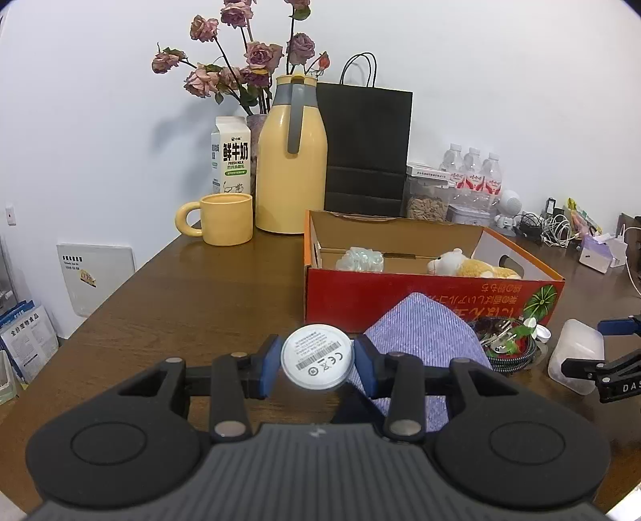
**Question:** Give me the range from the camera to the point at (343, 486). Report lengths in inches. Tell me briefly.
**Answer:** Along the camera's viewing axis, the point at (343, 486) is 1.7 inches out.

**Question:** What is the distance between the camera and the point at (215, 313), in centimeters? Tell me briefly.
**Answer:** The z-distance from the camera to the point at (215, 313) is 32.2 centimeters.

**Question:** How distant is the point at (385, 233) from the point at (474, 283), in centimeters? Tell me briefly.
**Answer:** Measured point to point, the point at (474, 283) and the point at (385, 233) are 23.4 centimeters apart.

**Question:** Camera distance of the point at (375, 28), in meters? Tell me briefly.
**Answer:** The depth of the point at (375, 28) is 0.609 meters.

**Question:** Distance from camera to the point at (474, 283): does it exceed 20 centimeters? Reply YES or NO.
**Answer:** YES.

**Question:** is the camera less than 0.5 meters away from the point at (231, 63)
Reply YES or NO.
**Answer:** NO.

